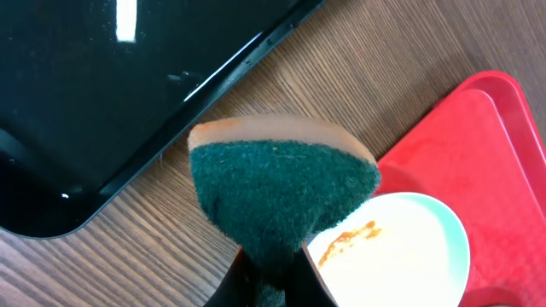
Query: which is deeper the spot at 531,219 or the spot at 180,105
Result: the spot at 531,219
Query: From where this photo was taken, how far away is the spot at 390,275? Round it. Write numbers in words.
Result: ten inches
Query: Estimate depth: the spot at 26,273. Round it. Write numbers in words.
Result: seven inches
